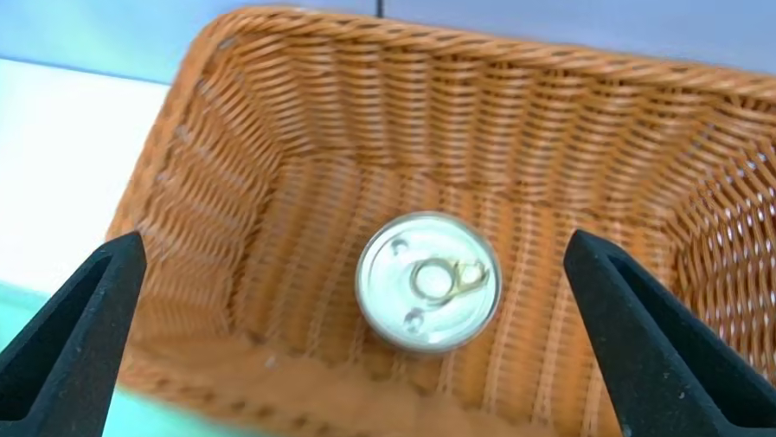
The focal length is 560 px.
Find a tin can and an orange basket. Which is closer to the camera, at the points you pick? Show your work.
Tin can: pixel (428, 266), depth ≈ 26.8 cm
Orange basket: pixel (344, 121), depth ≈ 31.4 cm
Comparison: 26.8 < 31.4
Closer: tin can
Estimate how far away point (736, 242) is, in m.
0.25
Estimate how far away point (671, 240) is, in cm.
28.8
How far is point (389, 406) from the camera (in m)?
0.24
